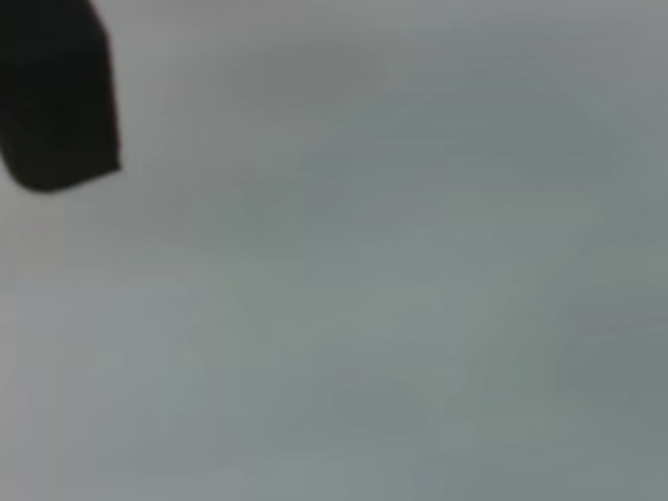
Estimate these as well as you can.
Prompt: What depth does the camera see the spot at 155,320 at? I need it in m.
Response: 0.232 m

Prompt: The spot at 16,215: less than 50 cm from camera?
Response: yes

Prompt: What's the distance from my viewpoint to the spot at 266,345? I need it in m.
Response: 0.228 m

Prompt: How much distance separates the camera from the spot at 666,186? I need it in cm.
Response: 24.1 cm

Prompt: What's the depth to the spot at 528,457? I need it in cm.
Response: 21.6 cm

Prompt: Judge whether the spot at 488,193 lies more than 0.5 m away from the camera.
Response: no

